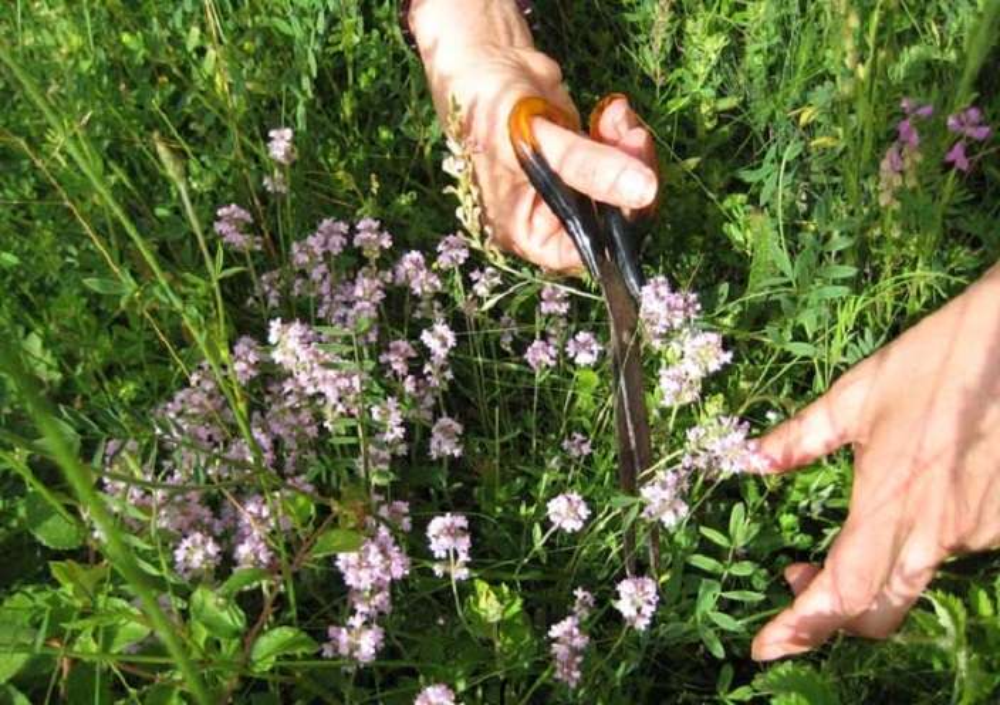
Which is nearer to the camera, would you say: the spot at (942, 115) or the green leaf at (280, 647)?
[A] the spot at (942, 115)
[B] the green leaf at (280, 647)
[B] the green leaf at (280, 647)
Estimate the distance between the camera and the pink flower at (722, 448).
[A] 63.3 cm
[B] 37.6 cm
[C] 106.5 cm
[A] 63.3 cm
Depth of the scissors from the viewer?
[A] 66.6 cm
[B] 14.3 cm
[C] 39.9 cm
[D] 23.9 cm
[A] 66.6 cm
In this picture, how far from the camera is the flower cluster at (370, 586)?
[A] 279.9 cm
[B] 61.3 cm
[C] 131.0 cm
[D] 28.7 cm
[B] 61.3 cm
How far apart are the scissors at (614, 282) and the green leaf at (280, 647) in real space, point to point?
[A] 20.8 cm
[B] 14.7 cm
[A] 20.8 cm
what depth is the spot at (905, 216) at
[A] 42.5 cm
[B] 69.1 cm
[B] 69.1 cm
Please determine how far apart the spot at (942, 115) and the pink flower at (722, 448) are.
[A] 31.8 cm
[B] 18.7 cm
[B] 18.7 cm
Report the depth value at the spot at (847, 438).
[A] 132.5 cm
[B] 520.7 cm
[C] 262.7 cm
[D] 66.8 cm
[D] 66.8 cm
